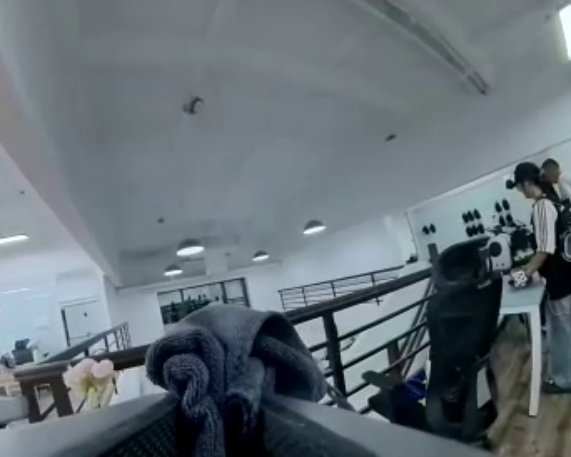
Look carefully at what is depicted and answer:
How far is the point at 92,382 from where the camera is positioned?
47.8 centimetres

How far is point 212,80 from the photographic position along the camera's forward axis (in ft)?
8.764

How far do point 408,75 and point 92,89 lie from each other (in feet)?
13.131

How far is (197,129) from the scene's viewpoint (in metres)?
3.350

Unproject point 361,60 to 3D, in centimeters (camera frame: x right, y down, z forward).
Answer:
(101.5, -209.0, 300.9)

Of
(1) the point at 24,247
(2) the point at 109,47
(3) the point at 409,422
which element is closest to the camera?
(3) the point at 409,422

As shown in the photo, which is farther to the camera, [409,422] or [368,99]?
[368,99]

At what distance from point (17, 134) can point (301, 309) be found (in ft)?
5.786

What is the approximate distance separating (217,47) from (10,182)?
3.669m

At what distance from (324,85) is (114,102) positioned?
2627 millimetres

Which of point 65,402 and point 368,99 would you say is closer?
point 65,402

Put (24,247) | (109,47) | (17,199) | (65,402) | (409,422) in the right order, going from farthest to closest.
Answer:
(24,247) → (17,199) → (109,47) → (409,422) → (65,402)

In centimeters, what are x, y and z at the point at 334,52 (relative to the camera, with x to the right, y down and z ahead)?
(64.7, -205.0, 279.3)

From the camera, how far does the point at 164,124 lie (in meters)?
3.000

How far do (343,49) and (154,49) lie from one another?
6.724 feet

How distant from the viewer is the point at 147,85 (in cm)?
235.3

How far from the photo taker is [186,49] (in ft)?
7.059

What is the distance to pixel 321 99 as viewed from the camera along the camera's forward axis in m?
3.564

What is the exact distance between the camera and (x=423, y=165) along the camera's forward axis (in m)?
4.924

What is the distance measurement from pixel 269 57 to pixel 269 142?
165.7cm

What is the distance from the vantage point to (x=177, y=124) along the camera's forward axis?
3105 mm

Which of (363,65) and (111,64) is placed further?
(363,65)

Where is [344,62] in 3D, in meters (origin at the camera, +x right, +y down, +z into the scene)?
(0.796, -2.043, 2.985)
